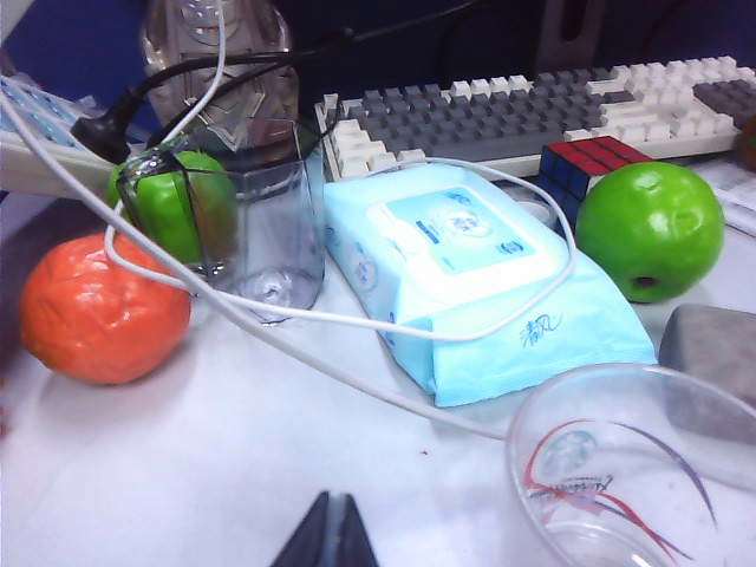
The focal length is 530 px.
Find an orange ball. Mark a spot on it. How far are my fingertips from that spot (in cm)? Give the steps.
Where the fingertips would meet: pixel (335, 499), depth ≈ 9.5 cm
Orange ball: pixel (104, 310), depth ≈ 25.2 cm
Ahead = object depth - fingertip depth = 25.2 - 9.5 = 15.7 cm
Right of the fingertips ≈ -12.3 cm
Down from the fingertips ≈ -2.6 cm
Distance = √(ahead² + right² + down²) = √(15.7² + (-12.3)² + (-2.6)²) = 20.1 cm
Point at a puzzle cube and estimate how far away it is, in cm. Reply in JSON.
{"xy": [591, 165], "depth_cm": 36.4}
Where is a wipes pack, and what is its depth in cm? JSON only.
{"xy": [473, 278], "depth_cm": 28.9}
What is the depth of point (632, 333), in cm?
27.2
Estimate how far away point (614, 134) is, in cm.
45.5
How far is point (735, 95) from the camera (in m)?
0.506
